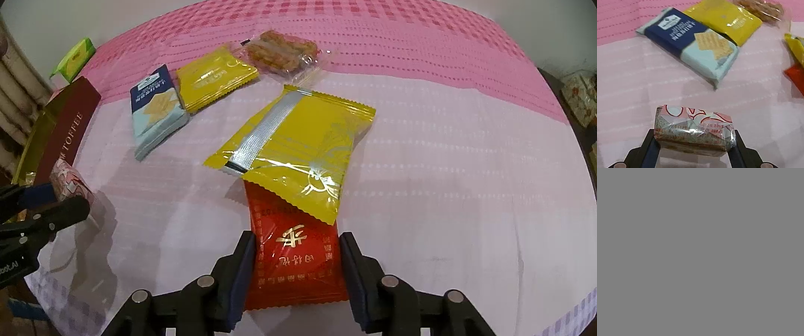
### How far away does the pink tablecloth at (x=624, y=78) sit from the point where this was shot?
I'd say 180 millimeters.

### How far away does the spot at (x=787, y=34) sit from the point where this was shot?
I'd say 226 millimeters.

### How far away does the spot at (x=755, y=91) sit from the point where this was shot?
I'd say 189 millimeters.

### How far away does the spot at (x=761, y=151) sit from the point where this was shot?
I'd say 158 millimeters.

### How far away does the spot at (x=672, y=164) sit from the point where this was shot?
I'd say 144 millimeters.

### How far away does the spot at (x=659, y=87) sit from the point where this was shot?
I'd say 178 millimeters.

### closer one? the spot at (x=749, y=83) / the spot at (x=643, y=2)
The spot at (x=749, y=83) is nearer the lens.

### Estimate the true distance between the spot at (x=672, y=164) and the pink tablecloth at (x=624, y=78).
I'd say 105 millimeters.

